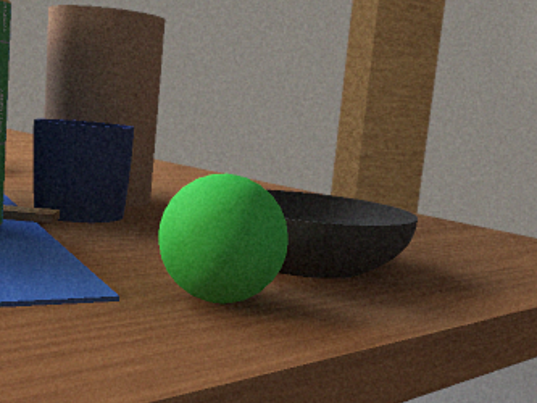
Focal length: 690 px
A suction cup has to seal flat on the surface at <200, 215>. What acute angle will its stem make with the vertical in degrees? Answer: around 62°
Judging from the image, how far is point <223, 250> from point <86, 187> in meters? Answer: around 0.205 metres
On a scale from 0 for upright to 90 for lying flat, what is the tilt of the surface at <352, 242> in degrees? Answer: around 16°
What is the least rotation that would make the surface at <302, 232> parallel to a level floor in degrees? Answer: around 81°
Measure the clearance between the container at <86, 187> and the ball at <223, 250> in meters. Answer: around 0.151 metres
